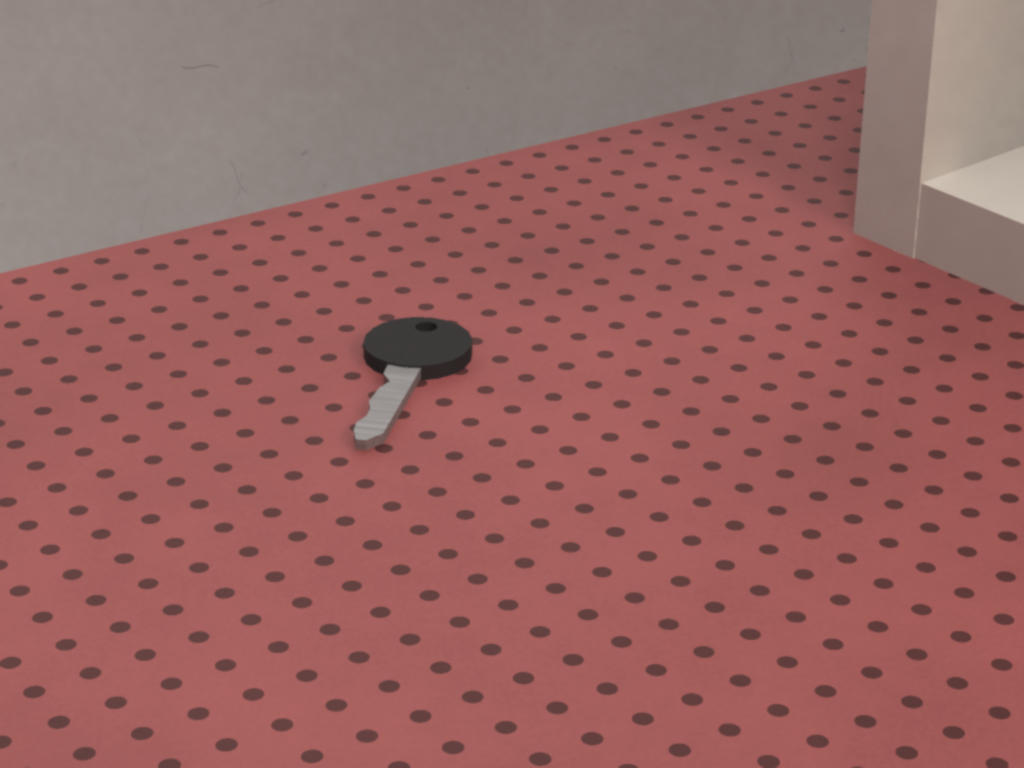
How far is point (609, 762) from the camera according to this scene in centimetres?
31.6

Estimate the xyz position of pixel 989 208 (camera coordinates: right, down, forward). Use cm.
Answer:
(9.0, -3.3, 44.2)

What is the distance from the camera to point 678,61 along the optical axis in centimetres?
79.5

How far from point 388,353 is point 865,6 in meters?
0.46

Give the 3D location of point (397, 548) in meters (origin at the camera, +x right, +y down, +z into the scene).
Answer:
(-0.018, 0.025, 0.363)

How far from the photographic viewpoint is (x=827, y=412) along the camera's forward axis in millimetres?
404

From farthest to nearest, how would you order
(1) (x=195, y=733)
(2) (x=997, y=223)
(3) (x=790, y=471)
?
(2) (x=997, y=223)
(3) (x=790, y=471)
(1) (x=195, y=733)

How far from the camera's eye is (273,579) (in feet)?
1.17

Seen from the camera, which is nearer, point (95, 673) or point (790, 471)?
point (95, 673)

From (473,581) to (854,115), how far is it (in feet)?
0.69

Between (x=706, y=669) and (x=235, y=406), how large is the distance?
108 mm

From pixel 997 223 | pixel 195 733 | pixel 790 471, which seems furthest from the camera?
pixel 997 223

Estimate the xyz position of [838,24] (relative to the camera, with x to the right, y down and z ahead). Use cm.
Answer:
(11.5, -12.6, 82.9)

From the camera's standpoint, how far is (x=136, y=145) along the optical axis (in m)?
0.69

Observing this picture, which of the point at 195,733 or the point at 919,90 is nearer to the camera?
the point at 195,733

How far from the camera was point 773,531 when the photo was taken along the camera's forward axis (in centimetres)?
36.9

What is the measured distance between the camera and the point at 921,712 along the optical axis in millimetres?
326

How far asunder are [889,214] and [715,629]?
0.14 m

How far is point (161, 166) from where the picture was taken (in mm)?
700

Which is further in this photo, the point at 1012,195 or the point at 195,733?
the point at 1012,195

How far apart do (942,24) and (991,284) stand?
0.05m

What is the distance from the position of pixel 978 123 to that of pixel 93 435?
0.18m

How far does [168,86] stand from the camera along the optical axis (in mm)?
691
